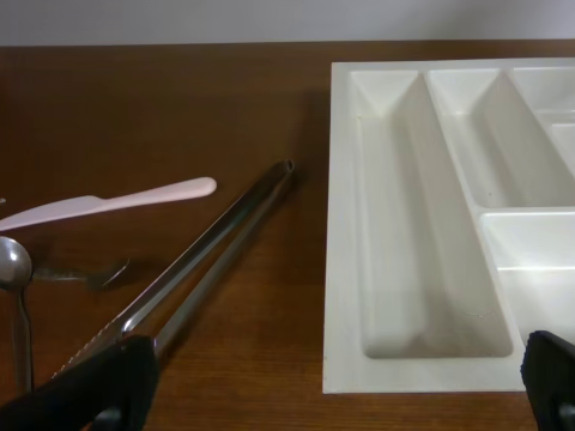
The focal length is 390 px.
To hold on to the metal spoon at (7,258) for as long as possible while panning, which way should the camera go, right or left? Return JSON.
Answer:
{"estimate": "left"}
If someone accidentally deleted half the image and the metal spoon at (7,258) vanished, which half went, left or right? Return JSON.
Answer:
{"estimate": "left"}
